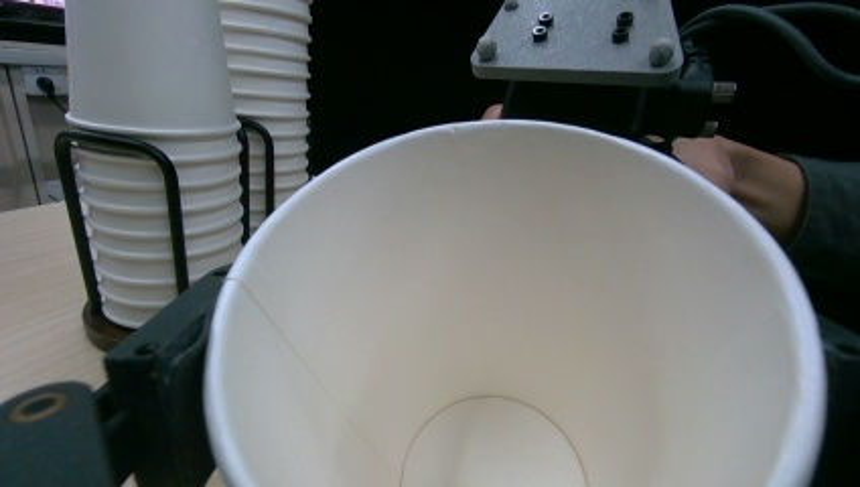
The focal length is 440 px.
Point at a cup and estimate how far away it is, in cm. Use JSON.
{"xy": [508, 335], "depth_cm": 11.2}
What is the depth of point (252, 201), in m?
0.33
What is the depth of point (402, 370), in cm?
11.3
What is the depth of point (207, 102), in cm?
24.3
